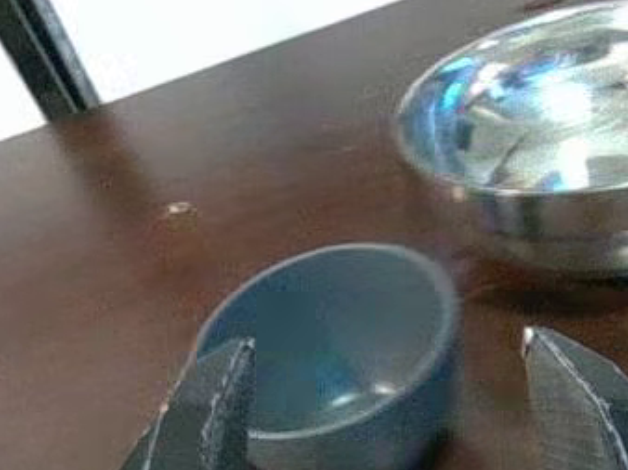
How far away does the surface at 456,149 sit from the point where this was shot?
35.2 centimeters.
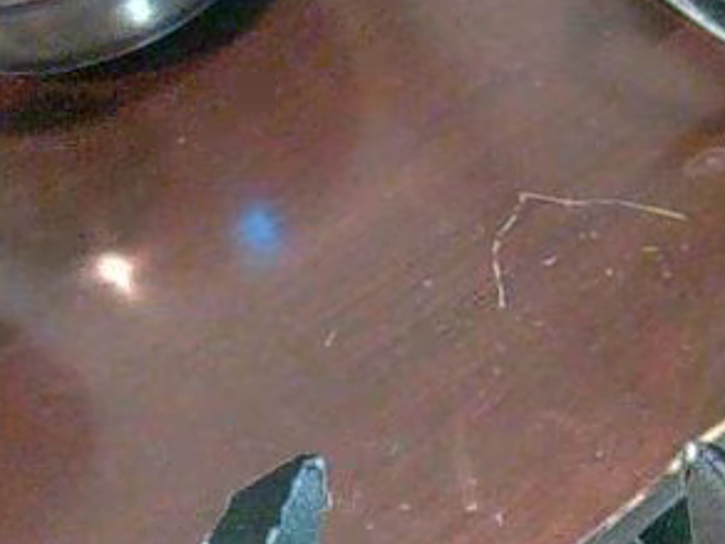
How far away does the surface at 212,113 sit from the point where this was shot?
32.0 centimeters.
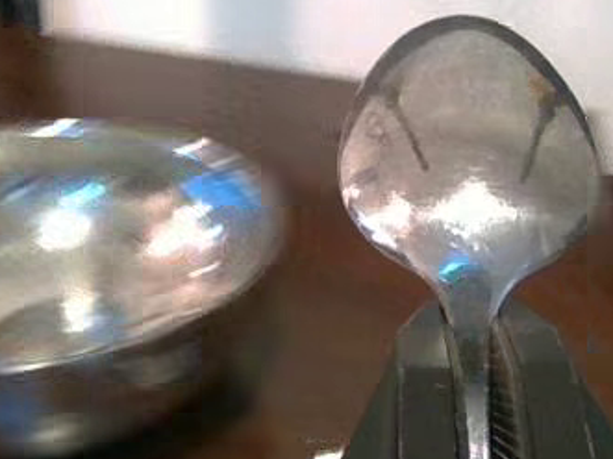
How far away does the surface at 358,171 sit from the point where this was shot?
12.9 centimeters.
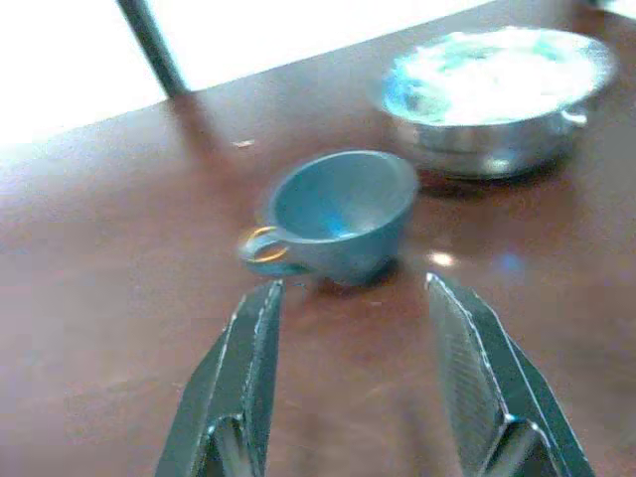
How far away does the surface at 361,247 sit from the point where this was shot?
22.4 centimeters.
